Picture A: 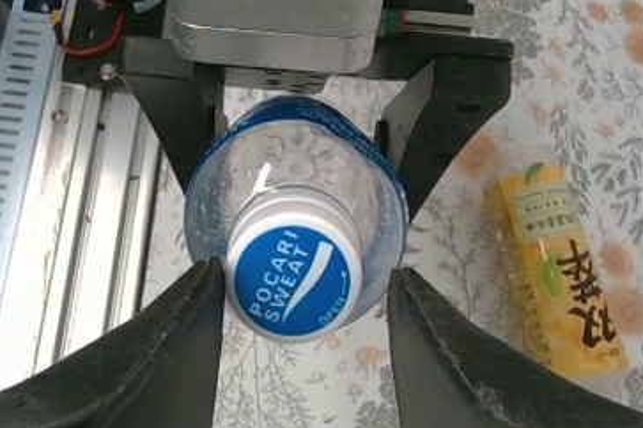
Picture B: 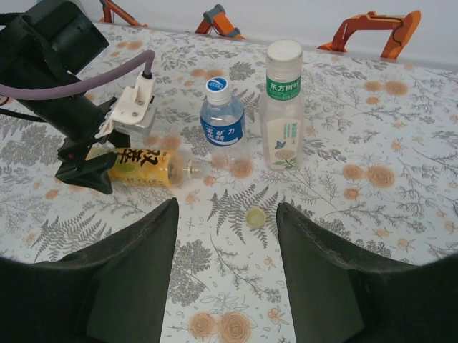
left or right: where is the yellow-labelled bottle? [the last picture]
left
